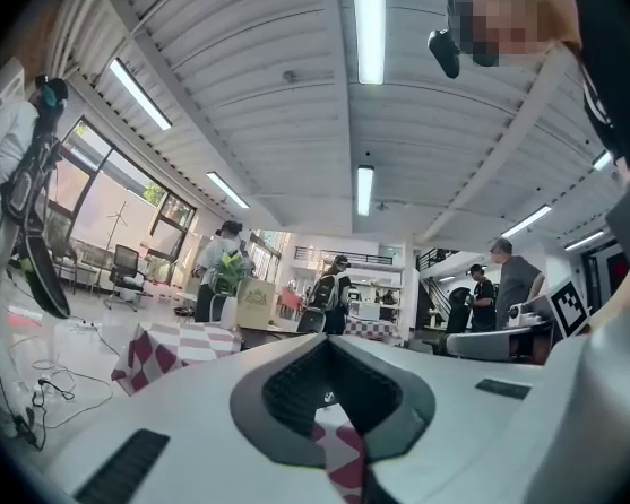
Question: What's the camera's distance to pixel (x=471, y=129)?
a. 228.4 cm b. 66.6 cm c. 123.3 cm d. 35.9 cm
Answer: c. 123.3 cm

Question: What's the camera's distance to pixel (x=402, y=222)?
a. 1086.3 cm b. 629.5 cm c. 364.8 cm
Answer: c. 364.8 cm

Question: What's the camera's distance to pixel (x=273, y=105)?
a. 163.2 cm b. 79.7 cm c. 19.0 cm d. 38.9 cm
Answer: a. 163.2 cm

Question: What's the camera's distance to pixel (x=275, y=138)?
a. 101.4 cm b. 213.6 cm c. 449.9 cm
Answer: b. 213.6 cm

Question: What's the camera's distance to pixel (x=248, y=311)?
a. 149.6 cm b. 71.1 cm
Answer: b. 71.1 cm

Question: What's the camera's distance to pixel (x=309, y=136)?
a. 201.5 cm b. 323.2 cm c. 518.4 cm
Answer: a. 201.5 cm

